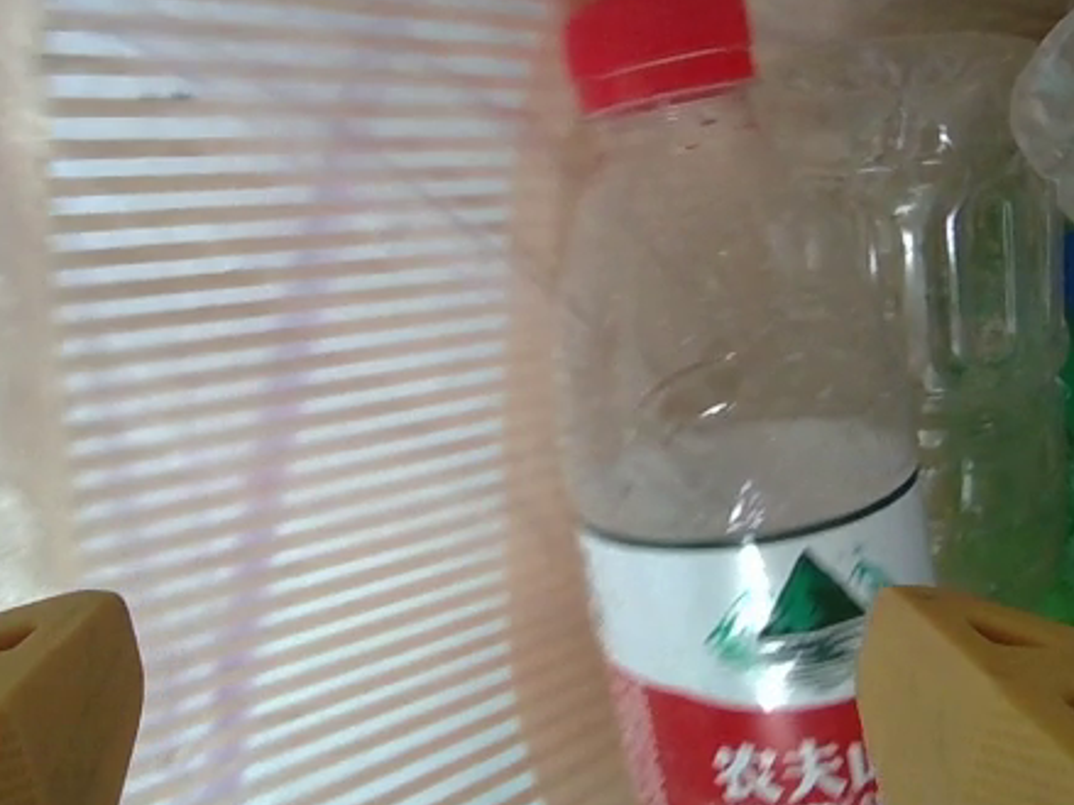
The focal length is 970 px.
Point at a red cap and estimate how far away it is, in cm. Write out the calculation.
Position in the image: (669, 37)
Edge pixels: (569, 59), (749, 23)
Size in pixels = sqrt((749 - 569)^2 + (59 - 23)^2) = 184 px
Actual size: about 3.0 cm
Depth = focal length * actual size / size in pixels = 970 * 3.0 / 184 = 15.8 cm
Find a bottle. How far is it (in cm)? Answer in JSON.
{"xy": [744, 588], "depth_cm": 14.3}
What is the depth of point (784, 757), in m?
0.14
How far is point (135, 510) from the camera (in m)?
0.15
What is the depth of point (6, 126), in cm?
13.1
